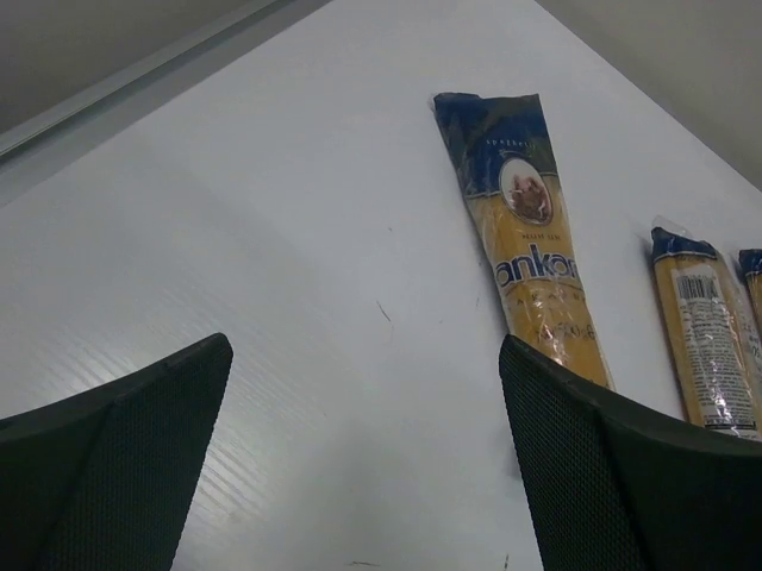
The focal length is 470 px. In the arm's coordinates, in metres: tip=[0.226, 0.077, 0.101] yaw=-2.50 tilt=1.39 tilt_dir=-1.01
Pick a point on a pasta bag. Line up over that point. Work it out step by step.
Pasta bag: at (495, 137)
Going straight down, the gripper lands at: (290, 409)
Error right in the picture ≈ 0.118 m
Error up in the picture ≈ 0.196 m
Picture right, in the arm's axes = (cos(yaw), sin(yaw)) = (cos(-2.50), sin(-2.50)) = (-0.801, -0.598)
Picture up, in the arm's axes = (-sin(yaw), cos(yaw)) = (0.598, -0.801)
Move = error right · picture right + error up · picture up = 0.118 · (-0.801, -0.598) + 0.196 · (0.598, -0.801) = (0.023, -0.228) m
New position = tip + move = (0.226, 0.077) + (0.023, -0.228) = (0.249, -0.151) m
Length of the move = √(0.023² + (-0.228)²) = 0.229 m
Already lined up (within 0.02 m)? 0.229 ≥ 0.02, so no
